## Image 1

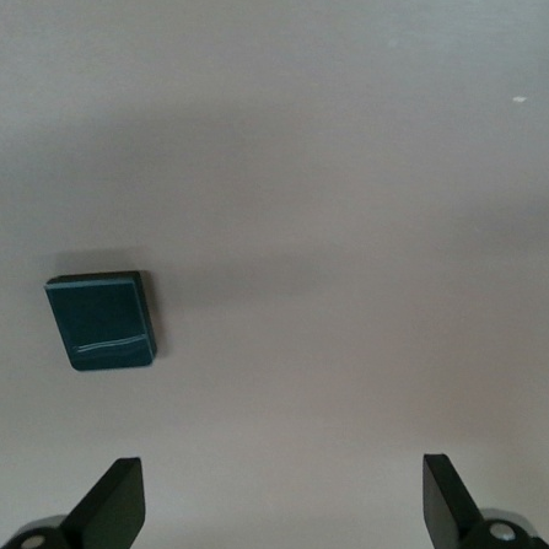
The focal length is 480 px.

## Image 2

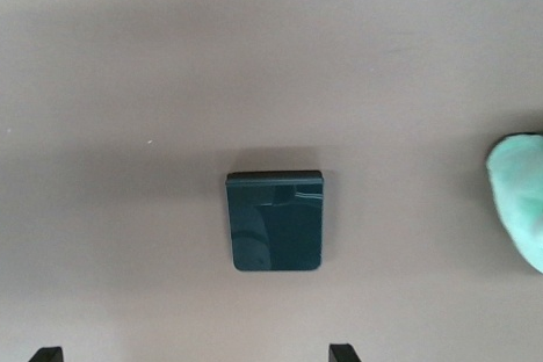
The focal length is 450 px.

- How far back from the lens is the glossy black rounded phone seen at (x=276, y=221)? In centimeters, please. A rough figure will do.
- 34 centimetres.
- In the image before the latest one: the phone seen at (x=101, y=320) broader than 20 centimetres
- No.
